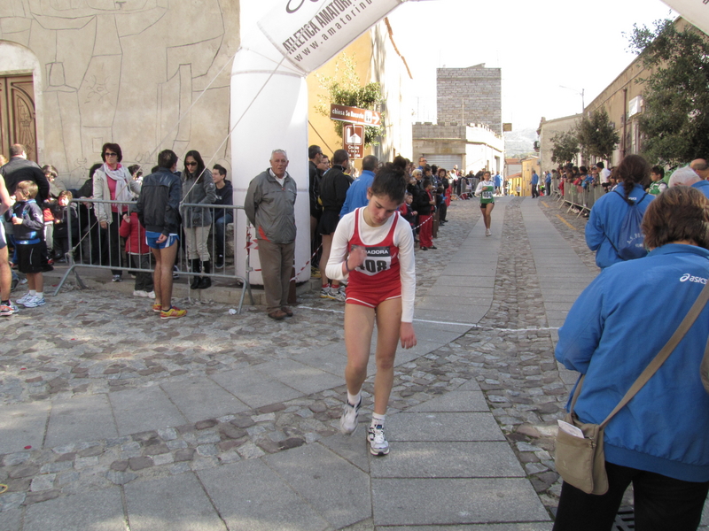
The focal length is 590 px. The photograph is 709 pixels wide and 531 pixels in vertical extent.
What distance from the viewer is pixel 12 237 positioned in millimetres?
6930

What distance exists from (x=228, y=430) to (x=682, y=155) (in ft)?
34.5

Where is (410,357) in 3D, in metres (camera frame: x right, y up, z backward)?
(0.51, -0.84, -5.39)

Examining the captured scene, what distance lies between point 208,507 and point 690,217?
2.54 metres

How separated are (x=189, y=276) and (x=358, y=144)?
16.9ft

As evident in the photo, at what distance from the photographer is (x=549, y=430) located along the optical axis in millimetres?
3895

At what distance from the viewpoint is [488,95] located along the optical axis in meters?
66.6

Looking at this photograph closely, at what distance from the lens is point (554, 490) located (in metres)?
3.15

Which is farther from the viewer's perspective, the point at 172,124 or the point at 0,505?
the point at 172,124

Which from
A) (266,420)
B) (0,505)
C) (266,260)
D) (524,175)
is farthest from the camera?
(524,175)

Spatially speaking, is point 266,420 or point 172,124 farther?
point 172,124

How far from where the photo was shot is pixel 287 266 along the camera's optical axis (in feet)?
23.0

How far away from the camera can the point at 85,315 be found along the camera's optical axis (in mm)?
6805

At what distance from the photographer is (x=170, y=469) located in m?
3.36

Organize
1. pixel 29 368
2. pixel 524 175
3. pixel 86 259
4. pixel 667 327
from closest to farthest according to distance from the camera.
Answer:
pixel 667 327 → pixel 29 368 → pixel 86 259 → pixel 524 175

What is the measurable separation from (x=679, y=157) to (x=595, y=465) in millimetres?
10898

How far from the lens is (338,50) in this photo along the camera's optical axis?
693 cm

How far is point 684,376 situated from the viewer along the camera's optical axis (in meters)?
1.92

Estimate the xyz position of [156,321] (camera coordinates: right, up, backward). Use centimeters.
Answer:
(-223, -63, -664)

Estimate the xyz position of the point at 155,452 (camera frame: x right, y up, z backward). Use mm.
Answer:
(-1198, -1128, -3557)

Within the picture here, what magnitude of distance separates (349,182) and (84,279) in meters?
4.01

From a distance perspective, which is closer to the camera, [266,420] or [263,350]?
[266,420]

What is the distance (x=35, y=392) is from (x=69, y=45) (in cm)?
821
